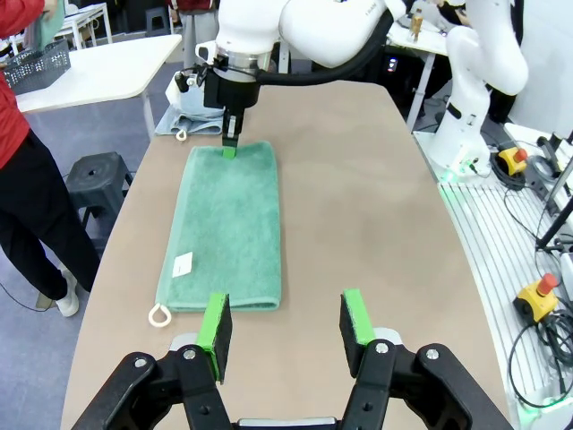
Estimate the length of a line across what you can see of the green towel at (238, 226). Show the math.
Actual size ~ 17.3 cm
Edge pixels: (172, 227), (278, 226)
Size in pixels = sqrt((278 - 172)**2 + (227 - 226)**2) = 106 px
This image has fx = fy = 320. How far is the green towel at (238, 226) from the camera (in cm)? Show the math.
Distance from the camera = focal length * actual size / size in pixels = 320 * 17.3 / 106 = 52.2 cm
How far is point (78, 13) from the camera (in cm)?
256.0
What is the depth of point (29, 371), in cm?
103.7
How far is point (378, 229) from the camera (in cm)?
52.7
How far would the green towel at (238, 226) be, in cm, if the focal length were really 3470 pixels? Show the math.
Distance from the camera = focal length * actual size / size in pixels = 3470 * 17.3 / 106 = 566.3 cm
